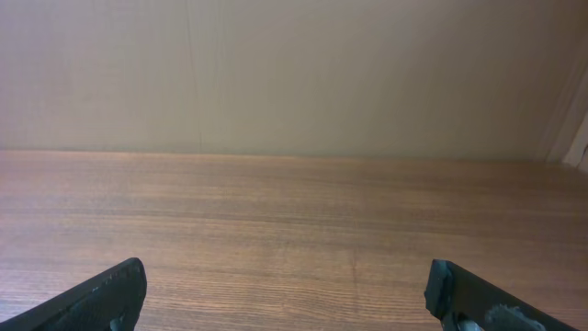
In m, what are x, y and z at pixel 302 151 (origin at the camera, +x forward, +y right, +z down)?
(0.646, 0.025, -0.029)

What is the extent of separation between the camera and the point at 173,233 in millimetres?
403

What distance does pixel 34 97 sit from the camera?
0.625m

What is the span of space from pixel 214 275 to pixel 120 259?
122mm

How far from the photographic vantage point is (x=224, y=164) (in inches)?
23.53

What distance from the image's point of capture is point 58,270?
13.44 inches

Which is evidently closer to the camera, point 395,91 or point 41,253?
point 41,253

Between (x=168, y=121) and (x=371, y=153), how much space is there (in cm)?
43.9

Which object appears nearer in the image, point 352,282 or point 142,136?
point 352,282

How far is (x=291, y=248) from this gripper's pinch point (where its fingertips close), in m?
0.290

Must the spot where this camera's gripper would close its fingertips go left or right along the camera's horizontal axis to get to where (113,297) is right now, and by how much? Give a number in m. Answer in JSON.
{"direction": "left", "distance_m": 0.046}

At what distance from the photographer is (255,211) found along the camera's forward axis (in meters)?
0.448

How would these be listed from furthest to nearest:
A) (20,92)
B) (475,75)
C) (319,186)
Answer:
(20,92) → (475,75) → (319,186)

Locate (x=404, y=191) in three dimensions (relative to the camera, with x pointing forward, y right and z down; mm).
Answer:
(501, 192, 45)

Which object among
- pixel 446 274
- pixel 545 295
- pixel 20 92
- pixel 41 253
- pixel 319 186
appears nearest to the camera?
pixel 446 274

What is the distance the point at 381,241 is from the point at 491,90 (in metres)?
0.404

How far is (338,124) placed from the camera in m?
0.617

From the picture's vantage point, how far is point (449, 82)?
0.569 m

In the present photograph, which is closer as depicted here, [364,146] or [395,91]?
[395,91]

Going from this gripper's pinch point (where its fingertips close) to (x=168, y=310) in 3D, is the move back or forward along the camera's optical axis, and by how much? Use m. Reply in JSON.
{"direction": "forward", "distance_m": 0.200}

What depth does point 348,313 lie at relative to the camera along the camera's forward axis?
292 millimetres

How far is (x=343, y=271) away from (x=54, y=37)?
0.676 meters

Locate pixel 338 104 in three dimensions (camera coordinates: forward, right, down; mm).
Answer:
(600, 96, -122)

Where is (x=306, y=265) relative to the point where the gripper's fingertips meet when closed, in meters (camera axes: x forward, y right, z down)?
(0.255, 0.018, 0.083)

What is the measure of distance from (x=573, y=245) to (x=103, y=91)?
2.723 ft

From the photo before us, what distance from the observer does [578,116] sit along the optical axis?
0.573m

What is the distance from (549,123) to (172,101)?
0.764 metres
